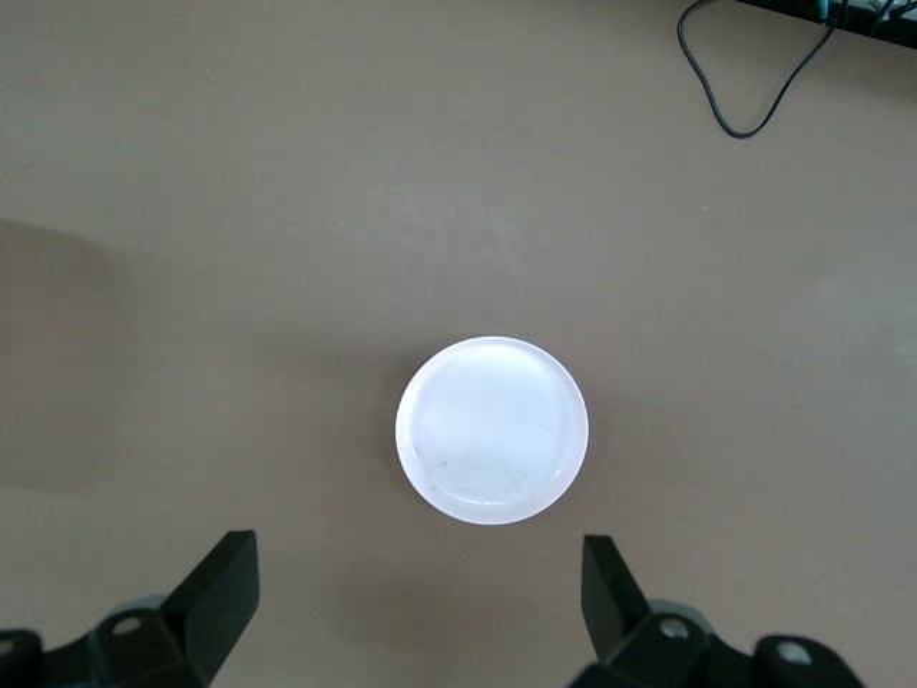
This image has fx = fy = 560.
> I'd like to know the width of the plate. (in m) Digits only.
0.185
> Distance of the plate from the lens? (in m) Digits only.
0.543
